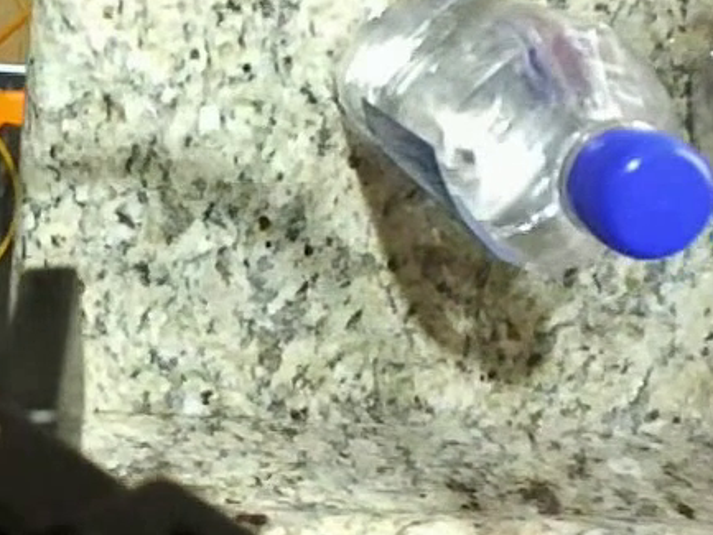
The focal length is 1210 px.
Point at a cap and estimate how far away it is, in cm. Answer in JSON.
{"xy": [639, 185], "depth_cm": 28.6}
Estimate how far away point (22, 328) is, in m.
0.137
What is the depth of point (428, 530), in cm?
39.3
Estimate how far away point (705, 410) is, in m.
0.516
